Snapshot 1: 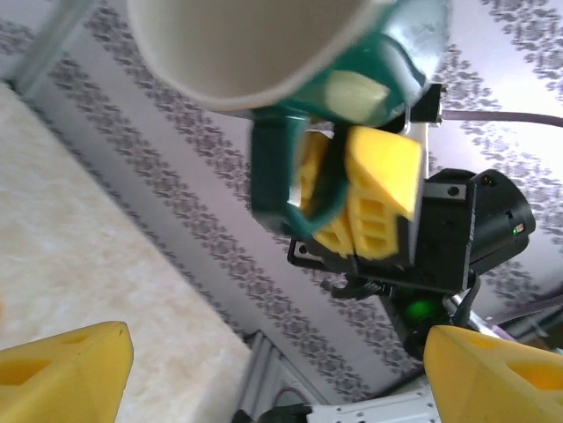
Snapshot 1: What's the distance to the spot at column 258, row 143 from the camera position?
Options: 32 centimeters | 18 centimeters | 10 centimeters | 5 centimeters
10 centimeters

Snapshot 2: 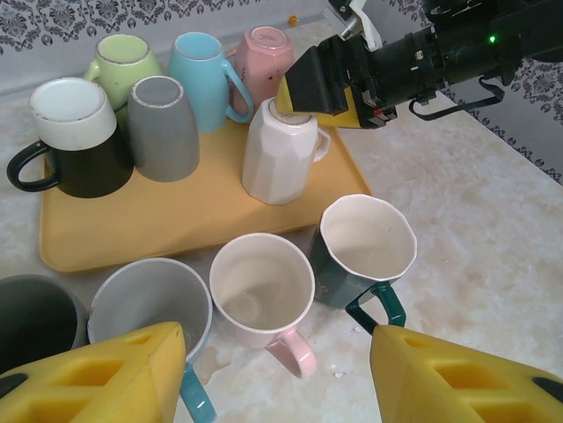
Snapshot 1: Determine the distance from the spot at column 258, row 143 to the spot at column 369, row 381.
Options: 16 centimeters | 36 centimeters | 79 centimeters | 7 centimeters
79 centimeters

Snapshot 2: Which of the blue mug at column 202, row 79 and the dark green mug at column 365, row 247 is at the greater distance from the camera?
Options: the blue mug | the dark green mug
the blue mug

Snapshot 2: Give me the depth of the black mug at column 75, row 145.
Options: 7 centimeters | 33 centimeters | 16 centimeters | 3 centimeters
33 centimeters

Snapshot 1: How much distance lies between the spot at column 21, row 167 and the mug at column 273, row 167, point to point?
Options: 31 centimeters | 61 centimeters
61 centimeters

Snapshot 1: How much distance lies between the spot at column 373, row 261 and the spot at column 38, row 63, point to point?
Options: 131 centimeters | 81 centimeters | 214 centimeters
81 centimeters

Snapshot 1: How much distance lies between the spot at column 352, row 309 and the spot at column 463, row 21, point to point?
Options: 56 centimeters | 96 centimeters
56 centimeters

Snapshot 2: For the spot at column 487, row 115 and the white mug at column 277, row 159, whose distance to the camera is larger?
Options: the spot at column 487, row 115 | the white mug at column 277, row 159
the spot at column 487, row 115

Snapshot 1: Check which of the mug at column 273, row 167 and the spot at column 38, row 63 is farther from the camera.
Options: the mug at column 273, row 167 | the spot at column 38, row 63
the spot at column 38, row 63

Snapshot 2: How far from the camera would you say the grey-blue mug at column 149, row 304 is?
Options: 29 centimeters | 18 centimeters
29 centimeters

